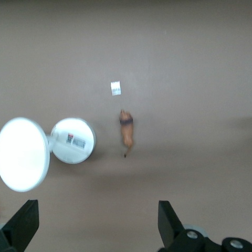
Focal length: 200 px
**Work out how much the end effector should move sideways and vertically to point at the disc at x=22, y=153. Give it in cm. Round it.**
Shift 13 centimetres left and 1 centimetre up.

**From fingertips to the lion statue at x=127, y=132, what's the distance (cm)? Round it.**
The fingertips are 35 centimetres from the lion statue at x=127, y=132.

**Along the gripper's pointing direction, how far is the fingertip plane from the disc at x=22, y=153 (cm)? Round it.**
The disc at x=22, y=153 is 16 centimetres ahead.

